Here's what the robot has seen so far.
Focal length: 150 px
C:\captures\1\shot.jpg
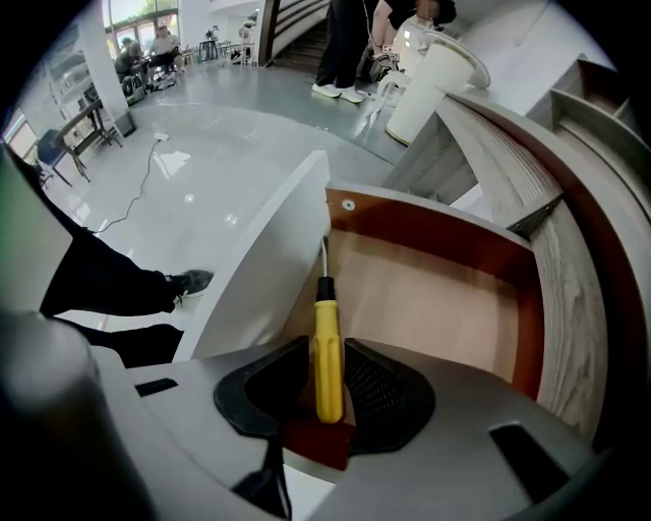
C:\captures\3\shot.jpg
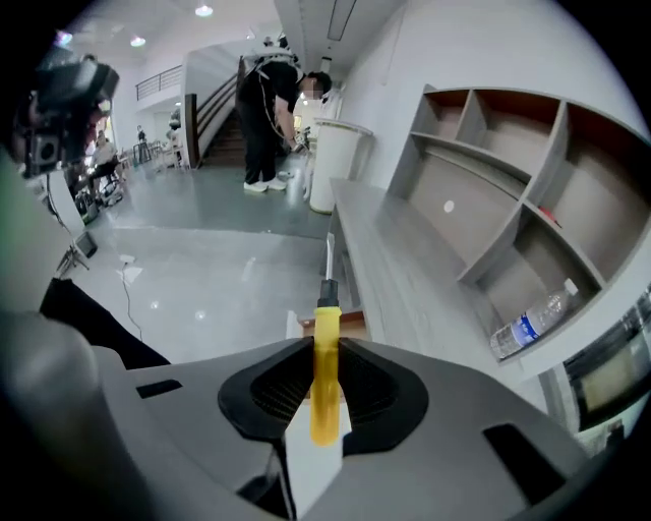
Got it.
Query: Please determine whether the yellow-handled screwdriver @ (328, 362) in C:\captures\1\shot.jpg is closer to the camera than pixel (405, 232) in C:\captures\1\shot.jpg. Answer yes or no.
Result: Yes.
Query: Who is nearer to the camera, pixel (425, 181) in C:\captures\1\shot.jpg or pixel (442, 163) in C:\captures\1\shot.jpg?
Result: Pixel (442, 163) in C:\captures\1\shot.jpg.
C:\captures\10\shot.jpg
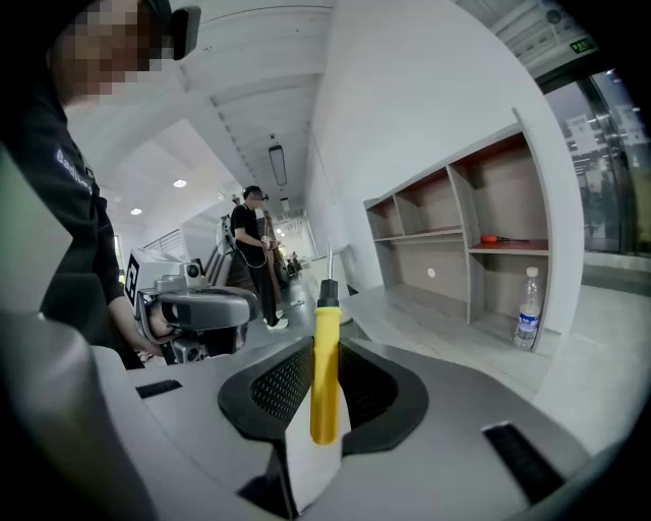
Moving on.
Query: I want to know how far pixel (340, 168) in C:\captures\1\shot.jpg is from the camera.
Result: About 81.5cm.
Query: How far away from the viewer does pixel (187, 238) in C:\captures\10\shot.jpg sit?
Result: About 213.9cm.
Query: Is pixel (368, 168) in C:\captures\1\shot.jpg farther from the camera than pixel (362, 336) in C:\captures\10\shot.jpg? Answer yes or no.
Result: No.
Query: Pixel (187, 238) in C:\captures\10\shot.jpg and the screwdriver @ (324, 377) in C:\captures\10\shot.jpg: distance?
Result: About 322.1cm.
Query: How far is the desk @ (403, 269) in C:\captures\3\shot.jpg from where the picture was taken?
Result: About 33.2cm.
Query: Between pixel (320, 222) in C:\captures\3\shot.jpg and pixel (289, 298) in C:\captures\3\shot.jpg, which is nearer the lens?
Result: Pixel (289, 298) in C:\captures\3\shot.jpg.
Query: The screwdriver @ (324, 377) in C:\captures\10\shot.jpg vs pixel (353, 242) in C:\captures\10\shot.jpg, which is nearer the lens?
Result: The screwdriver @ (324, 377) in C:\captures\10\shot.jpg.
